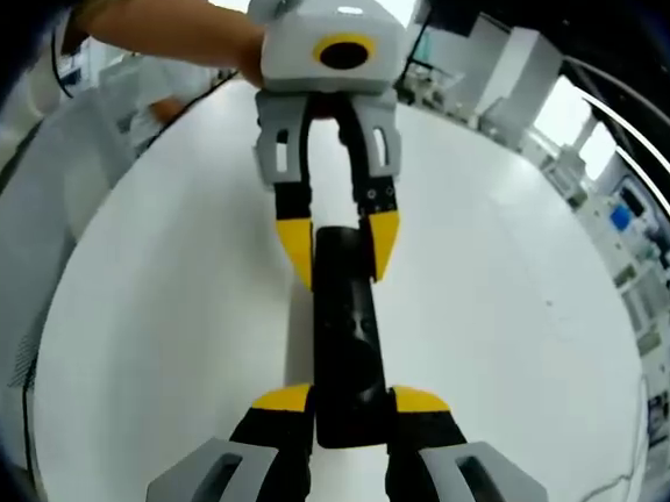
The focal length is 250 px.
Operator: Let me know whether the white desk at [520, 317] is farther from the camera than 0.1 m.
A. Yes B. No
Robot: A
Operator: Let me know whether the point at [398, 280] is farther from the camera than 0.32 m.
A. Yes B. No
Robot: B
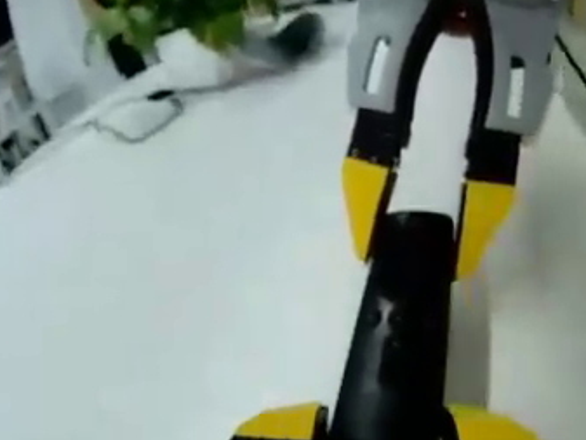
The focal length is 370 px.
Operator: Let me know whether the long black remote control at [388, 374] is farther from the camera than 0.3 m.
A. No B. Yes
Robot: A
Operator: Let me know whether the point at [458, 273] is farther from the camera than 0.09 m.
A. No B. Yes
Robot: B
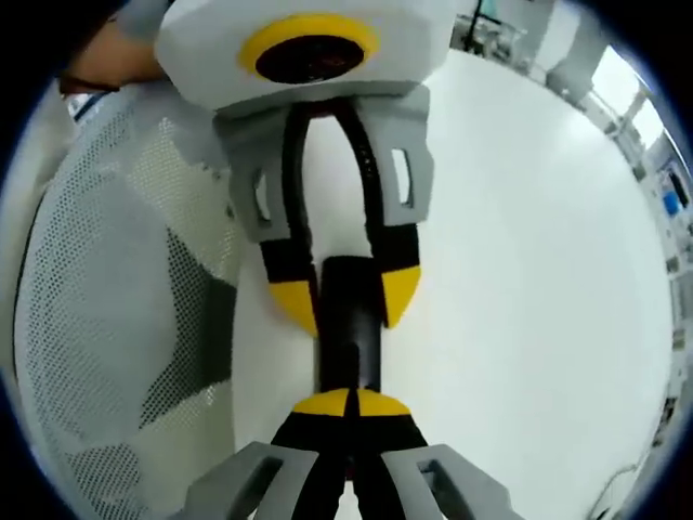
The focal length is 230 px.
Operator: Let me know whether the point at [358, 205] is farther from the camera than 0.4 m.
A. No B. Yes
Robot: A
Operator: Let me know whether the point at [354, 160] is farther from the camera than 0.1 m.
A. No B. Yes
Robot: B
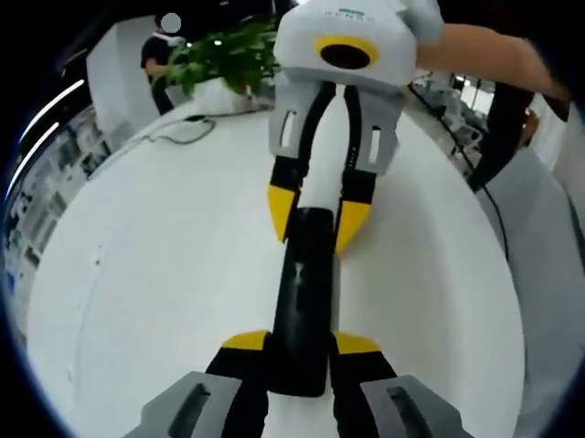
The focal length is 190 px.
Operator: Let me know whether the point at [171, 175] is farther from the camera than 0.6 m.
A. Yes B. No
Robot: B
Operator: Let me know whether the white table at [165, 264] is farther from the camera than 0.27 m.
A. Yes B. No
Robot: B
